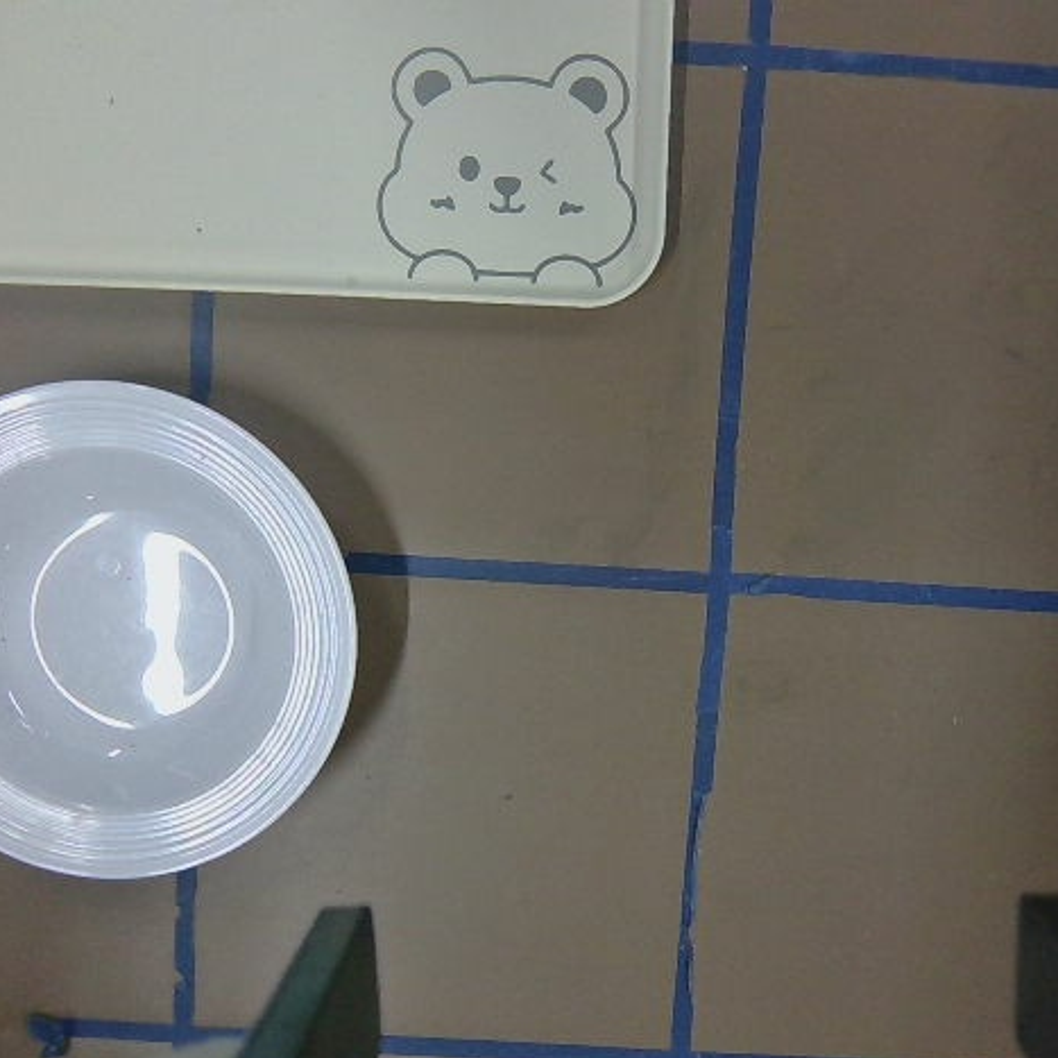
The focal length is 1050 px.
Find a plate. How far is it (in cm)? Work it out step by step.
Pixel: (121, 610)
Opposite edges: (118, 384), (118, 877)
Size in pixels = 877 - 384 = 493 px
Actual size ≈ 22.3 cm
Depth = focal length · actual size / size in pixels = 1050 · 22.3 / 493 = 47.5 cm
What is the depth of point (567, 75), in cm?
46.8
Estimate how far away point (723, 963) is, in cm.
51.8
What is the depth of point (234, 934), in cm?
51.3
